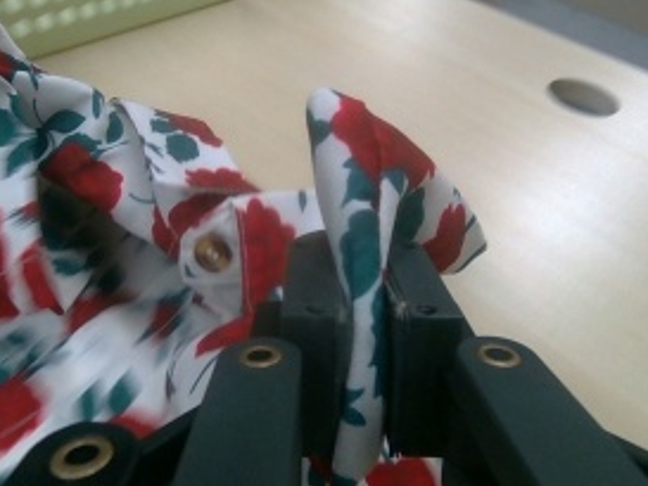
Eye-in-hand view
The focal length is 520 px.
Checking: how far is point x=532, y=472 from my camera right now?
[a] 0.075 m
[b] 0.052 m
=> [b] 0.052 m
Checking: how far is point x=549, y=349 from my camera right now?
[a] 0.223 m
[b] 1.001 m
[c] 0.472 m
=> [a] 0.223 m
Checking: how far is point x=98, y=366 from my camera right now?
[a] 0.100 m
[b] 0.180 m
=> [b] 0.180 m
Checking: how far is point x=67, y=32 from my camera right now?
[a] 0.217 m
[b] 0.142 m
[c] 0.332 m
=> [c] 0.332 m
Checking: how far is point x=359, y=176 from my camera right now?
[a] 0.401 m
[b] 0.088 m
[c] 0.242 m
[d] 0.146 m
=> [b] 0.088 m
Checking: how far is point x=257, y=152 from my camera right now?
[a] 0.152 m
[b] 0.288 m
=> [b] 0.288 m
